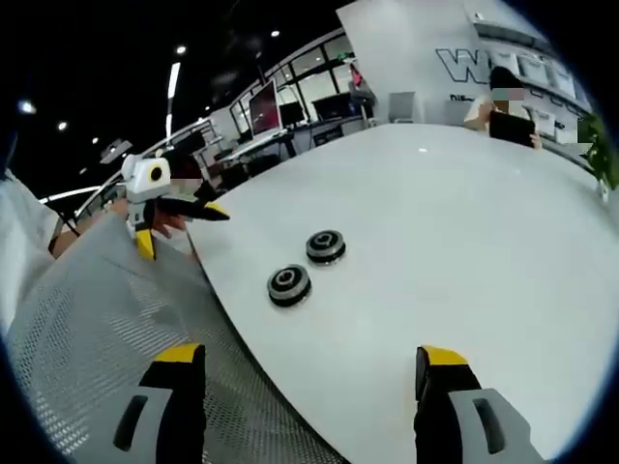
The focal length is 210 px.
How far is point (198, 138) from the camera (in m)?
2.940
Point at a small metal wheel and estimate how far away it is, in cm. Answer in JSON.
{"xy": [288, 285], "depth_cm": 18.6}
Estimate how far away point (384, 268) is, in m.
0.193
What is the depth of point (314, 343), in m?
0.152
